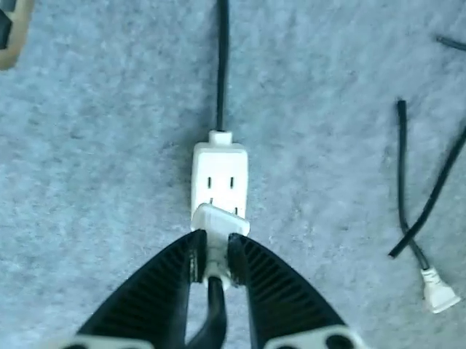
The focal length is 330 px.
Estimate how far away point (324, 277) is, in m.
0.24
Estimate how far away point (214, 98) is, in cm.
17.7
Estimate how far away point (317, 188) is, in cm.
20.9
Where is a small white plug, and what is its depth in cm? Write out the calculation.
Position in the image: (440, 297)
Edge pixels: (425, 298), (444, 282)
Apparent span = √((444 - 425)² + (298 - 282)²) = 25 px
True span ≈ 2.0 cm
Depth = focal length × true span / apparent span = 330 × 2.0 / 25 = 26.4 cm
